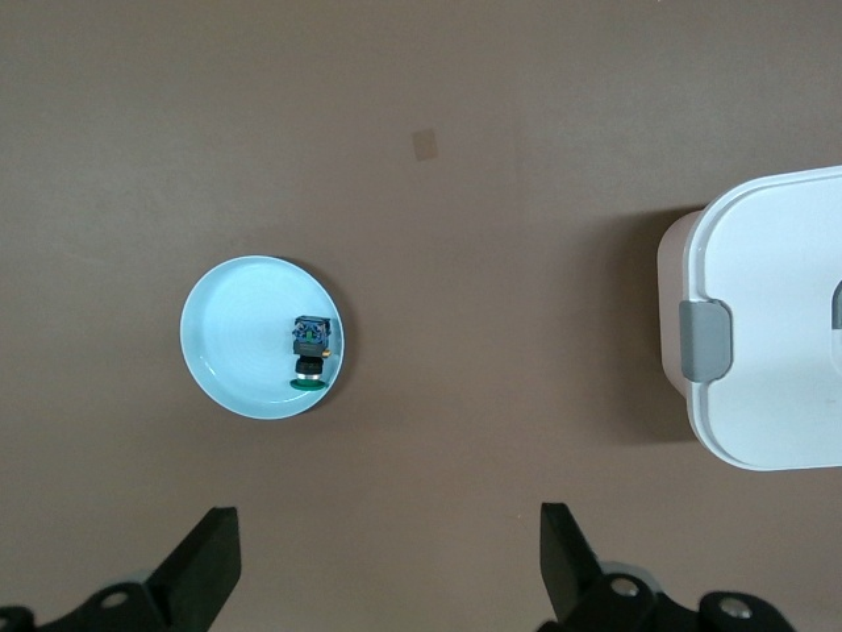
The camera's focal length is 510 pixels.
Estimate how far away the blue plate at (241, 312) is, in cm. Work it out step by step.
Physical size ≈ 18.4 cm
Edges: (261, 256), (261, 419)
Size in pixels = 419 − 256 = 163 px
Depth = focal length × physical size / size in pixels = 510 × 18.4 / 163 = 57.6 cm
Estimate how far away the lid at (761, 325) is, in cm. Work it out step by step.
Physical size ≈ 22.8 cm
Edges: (761, 179), (761, 469)
Size in pixels = 469 − 179 = 290 px
Depth = focal length × physical size / size in pixels = 510 × 22.8 / 290 = 40.1 cm
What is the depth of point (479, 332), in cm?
56.1
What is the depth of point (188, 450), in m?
0.607
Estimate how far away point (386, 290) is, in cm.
55.9
